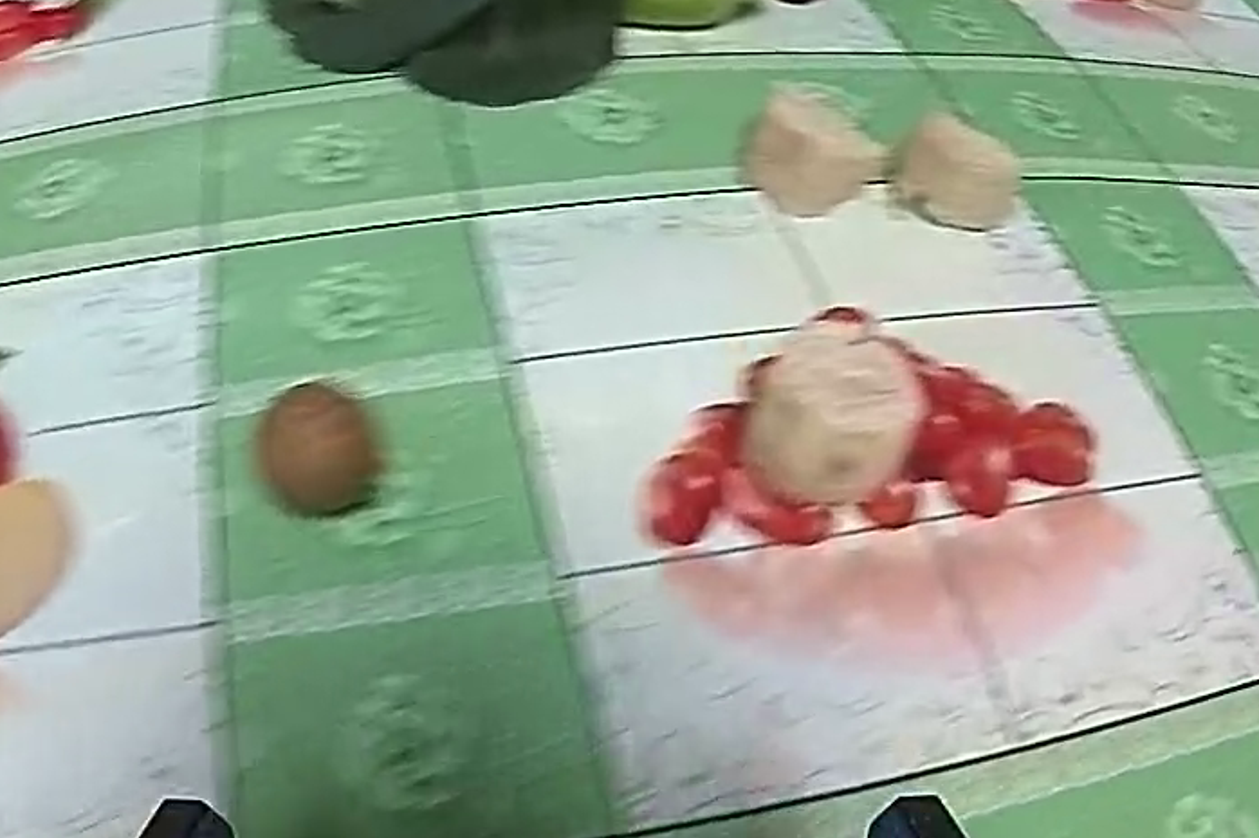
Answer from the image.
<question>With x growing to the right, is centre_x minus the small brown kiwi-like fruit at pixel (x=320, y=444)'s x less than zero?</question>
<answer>no</answer>
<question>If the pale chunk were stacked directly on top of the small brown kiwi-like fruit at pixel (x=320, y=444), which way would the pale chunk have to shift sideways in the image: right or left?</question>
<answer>left</answer>
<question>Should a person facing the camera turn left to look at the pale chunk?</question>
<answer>yes</answer>
